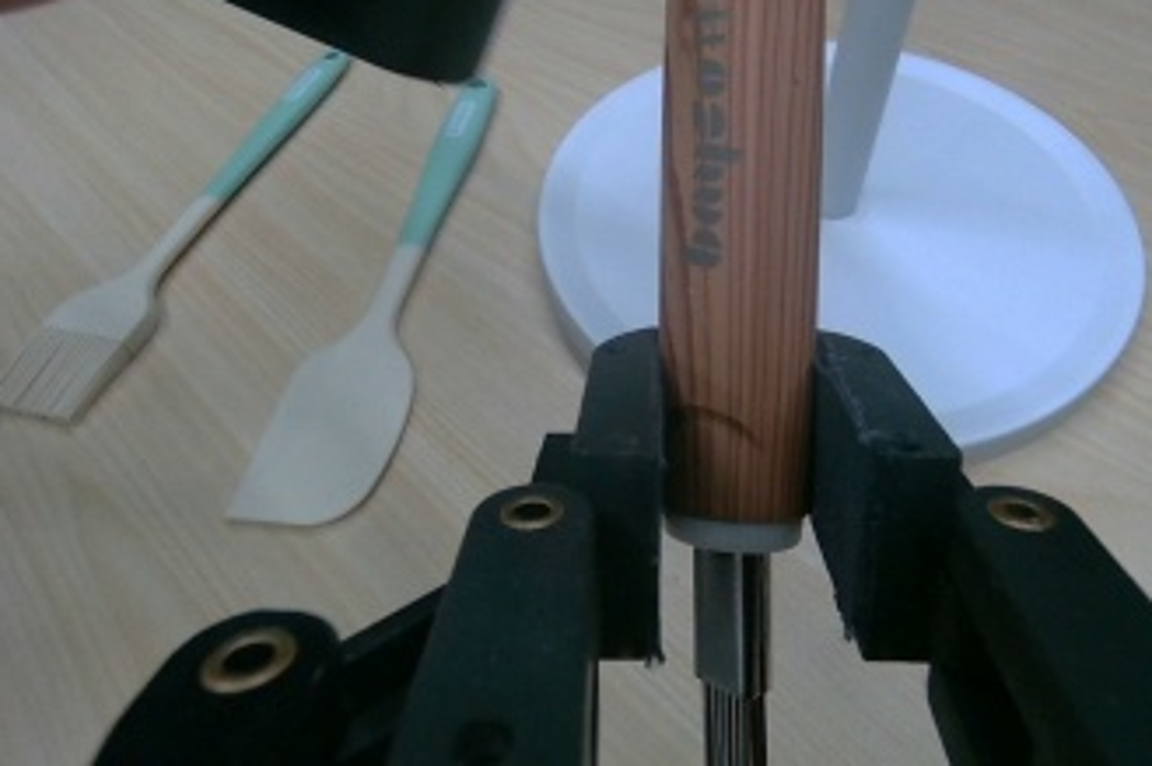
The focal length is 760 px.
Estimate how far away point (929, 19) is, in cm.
37.1
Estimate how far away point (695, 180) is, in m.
0.083
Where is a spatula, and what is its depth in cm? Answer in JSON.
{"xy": [327, 449], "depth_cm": 22.4}
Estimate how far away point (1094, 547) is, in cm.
6.6
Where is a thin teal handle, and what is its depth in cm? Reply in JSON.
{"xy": [460, 138], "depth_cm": 30.3}
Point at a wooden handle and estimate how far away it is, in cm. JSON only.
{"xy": [744, 40], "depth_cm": 8.2}
